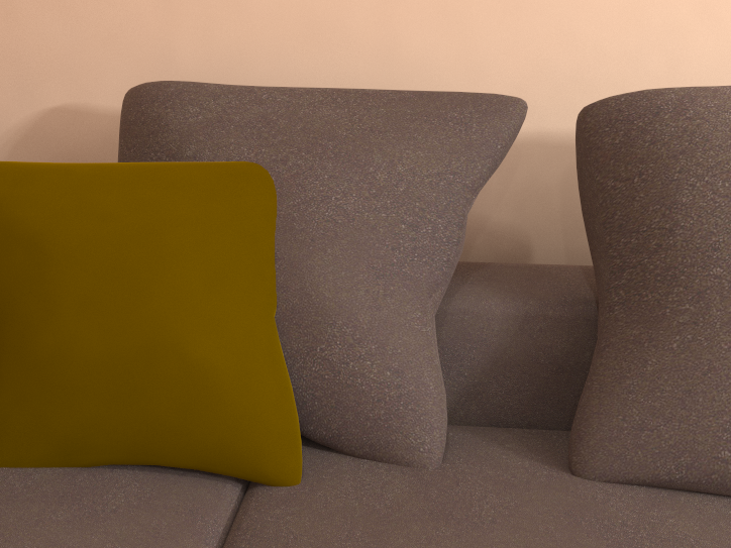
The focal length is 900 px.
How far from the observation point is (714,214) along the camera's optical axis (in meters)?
1.29

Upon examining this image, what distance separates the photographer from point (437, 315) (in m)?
1.51

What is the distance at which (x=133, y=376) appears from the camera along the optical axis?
1.26 m

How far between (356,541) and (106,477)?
0.39 m

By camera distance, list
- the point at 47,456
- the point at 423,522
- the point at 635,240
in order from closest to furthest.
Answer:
the point at 423,522
the point at 47,456
the point at 635,240

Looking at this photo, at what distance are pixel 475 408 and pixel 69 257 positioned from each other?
721 millimetres

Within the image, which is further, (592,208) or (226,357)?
(592,208)

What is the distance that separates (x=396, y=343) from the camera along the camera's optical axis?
1377 mm

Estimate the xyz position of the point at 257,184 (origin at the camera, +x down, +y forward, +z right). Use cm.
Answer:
(-14, 142, -17)

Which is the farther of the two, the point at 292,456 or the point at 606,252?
the point at 606,252

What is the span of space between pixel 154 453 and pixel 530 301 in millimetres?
658

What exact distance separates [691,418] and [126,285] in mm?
818

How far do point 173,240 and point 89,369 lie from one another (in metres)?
0.22

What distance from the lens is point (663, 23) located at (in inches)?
70.6

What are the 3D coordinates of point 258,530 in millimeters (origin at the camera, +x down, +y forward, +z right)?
(343, 1191, -143)

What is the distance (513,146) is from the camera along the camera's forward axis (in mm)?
1882

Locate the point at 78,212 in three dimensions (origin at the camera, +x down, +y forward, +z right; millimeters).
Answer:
(-92, 1323, -429)

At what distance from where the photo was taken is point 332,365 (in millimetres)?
1370

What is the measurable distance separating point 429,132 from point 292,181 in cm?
25

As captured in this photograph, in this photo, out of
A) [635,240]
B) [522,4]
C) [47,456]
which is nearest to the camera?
[47,456]

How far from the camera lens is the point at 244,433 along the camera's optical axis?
4.23 feet

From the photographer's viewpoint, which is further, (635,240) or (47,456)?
(635,240)

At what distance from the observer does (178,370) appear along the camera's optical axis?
1.27 metres
